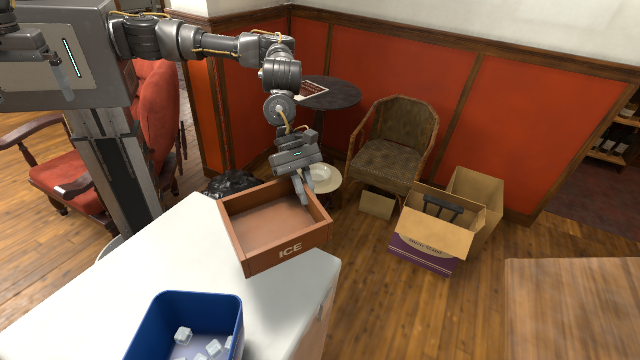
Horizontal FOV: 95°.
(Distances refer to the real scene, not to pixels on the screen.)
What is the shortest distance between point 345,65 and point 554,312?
6.460ft

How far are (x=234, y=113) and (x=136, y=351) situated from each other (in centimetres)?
172.0

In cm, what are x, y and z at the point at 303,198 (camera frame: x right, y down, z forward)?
(-3.8, 4.3, 67.6)

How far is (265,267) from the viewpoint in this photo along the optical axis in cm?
59.6

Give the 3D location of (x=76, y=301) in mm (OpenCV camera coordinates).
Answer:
(-561, 280, 677)

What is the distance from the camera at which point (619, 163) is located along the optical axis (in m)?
2.867

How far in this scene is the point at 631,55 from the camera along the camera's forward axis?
1495mm

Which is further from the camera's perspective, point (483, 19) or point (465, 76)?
point (465, 76)

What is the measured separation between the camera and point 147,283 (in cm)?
72.5

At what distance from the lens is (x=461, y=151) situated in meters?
2.148

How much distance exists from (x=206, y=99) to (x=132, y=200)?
2.783ft

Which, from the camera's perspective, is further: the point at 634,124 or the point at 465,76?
the point at 634,124

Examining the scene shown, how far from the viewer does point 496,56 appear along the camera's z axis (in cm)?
173.8

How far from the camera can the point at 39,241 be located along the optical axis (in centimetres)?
177.5

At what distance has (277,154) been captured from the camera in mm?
641

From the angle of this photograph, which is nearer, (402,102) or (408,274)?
(408,274)

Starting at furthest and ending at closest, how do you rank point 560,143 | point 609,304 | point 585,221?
point 585,221 > point 560,143 > point 609,304

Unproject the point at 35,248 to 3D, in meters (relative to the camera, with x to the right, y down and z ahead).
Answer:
(-1.680, 0.404, 1.735)

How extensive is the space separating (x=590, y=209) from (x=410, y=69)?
196.8 cm

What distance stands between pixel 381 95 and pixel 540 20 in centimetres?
98.0

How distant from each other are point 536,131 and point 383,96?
39.70 inches

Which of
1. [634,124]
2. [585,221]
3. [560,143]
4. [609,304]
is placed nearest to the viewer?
[609,304]

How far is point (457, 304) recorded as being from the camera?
1.678 m
